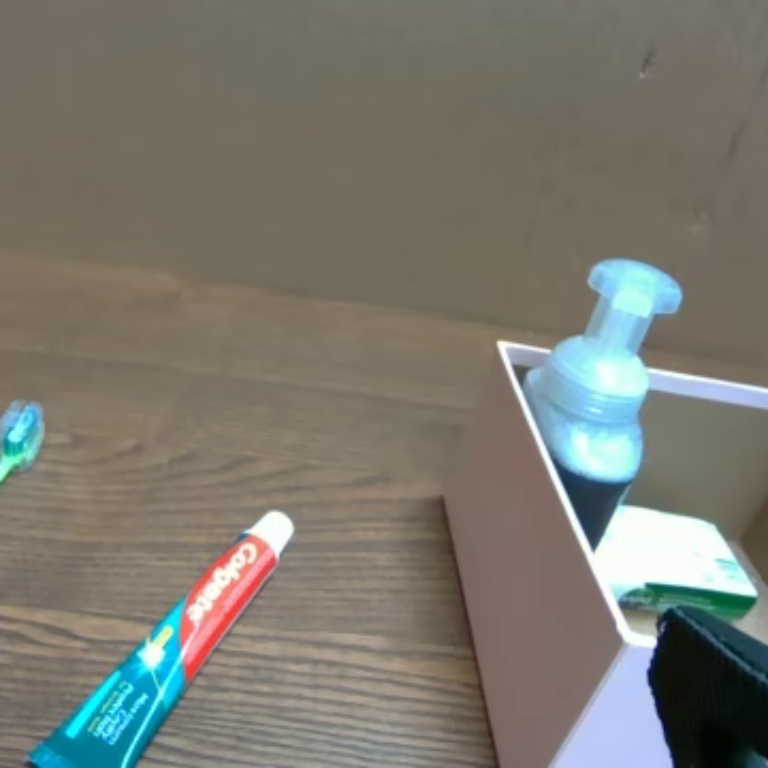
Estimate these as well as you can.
If the camera were pointing due south, would the bottle @ 589,385 be east or west of the toothpaste? west
Which sideways direction, left or right, would bring the gripper nearer to the toothpaste as the camera sees it? left
Scanning this photo from top to bottom, which do you reach first, the toothpaste or the bottle @ 589,385? the bottle
Suppose the image is a map with north at the bottom. Is the bottle @ 589,385 north of the toothpaste? no
Hand placement for shoving the bottle @ 589,385 away from the gripper: left or right side of it, from the camera's view? left
